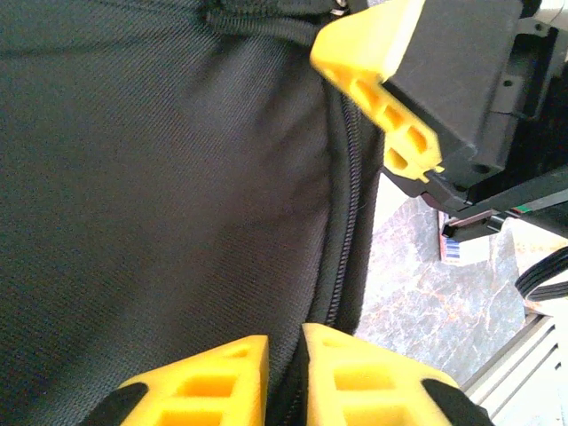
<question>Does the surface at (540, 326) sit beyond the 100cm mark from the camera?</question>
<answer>no</answer>
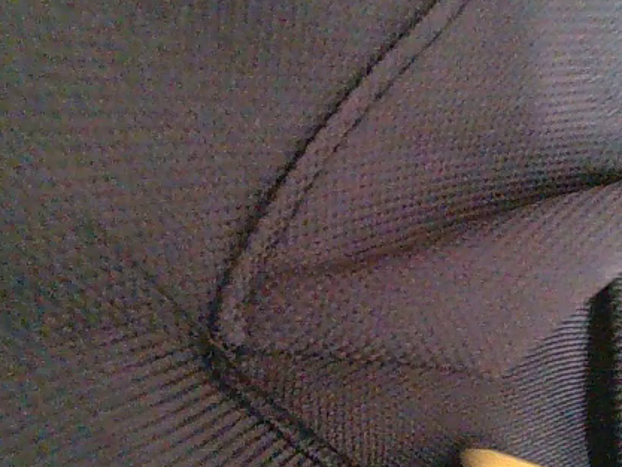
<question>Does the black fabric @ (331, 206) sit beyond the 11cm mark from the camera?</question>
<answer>no</answer>
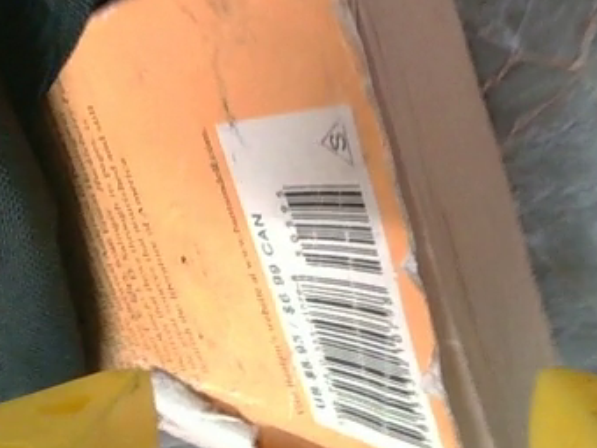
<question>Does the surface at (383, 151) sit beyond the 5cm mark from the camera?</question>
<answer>yes</answer>
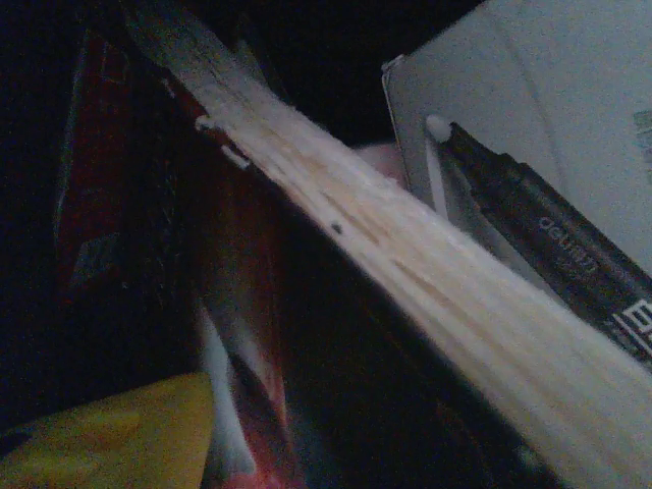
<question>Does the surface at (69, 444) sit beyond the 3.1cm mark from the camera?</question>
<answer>yes</answer>
